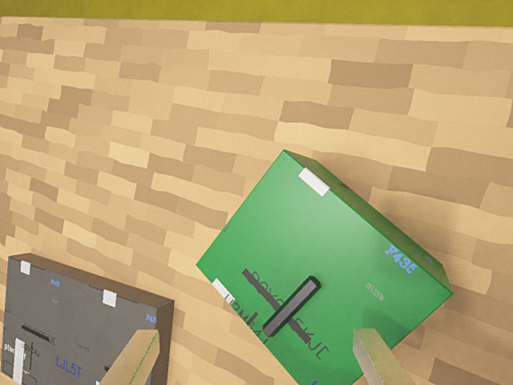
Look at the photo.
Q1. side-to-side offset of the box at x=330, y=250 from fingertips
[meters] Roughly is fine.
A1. 0.04 meters right.

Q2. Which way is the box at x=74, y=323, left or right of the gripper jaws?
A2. Left.

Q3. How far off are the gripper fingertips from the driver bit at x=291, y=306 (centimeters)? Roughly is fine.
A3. 4 centimeters.

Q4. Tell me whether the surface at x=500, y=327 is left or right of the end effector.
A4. Right.

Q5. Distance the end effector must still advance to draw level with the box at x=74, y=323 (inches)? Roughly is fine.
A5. 7 inches.

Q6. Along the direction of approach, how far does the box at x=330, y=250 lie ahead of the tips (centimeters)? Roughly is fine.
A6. 4 centimeters.

